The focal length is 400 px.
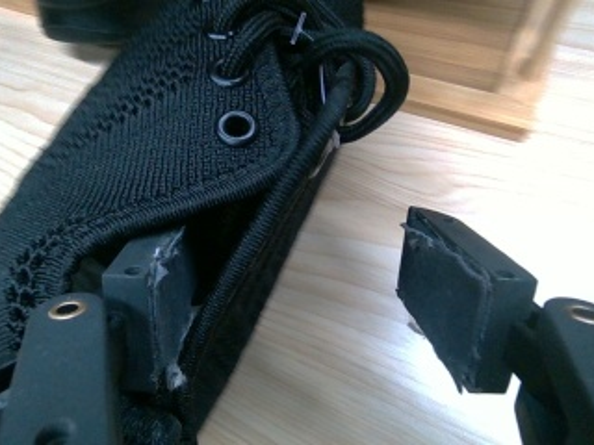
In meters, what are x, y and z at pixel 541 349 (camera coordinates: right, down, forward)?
(0.039, 0.020, 0.067)

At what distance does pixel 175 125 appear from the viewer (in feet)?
0.289

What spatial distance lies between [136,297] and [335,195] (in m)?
0.147

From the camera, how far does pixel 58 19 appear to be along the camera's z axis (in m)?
0.240

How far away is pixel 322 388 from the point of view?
0.524 feet

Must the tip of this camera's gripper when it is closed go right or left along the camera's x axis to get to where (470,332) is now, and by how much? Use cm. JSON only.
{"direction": "right", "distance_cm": 3.2}

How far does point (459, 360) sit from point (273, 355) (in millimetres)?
100

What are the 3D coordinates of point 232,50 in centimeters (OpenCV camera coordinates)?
(-1.5, -3.9, 9.2)

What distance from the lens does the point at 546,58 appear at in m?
0.224

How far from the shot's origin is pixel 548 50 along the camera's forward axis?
22.8 cm

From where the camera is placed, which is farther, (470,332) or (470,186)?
(470,186)

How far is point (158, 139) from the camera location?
8.7 cm

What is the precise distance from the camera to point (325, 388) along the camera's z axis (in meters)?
0.160

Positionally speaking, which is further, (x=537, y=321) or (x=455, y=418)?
(x=455, y=418)

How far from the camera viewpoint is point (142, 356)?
6.9 centimetres

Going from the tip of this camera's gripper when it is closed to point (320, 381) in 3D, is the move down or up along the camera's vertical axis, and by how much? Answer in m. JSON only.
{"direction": "down", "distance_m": 0.057}

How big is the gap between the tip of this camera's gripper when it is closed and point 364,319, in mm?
75

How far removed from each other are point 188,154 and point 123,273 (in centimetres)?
3.1

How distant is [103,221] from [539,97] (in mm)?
223

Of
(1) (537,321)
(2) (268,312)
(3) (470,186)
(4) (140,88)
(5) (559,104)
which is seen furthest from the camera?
(5) (559,104)

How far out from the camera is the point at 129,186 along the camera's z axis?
83mm

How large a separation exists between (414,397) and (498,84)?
16.8 cm

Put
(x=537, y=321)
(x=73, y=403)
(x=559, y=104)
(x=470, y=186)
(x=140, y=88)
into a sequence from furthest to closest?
(x=559, y=104) → (x=470, y=186) → (x=140, y=88) → (x=537, y=321) → (x=73, y=403)

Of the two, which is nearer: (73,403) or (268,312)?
(73,403)

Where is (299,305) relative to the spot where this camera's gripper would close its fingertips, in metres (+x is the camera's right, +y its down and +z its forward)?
(0.001, 0.030, 0.065)

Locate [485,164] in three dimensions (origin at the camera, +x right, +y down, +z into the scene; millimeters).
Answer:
(93, -29, 207)

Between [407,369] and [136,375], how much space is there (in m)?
0.121
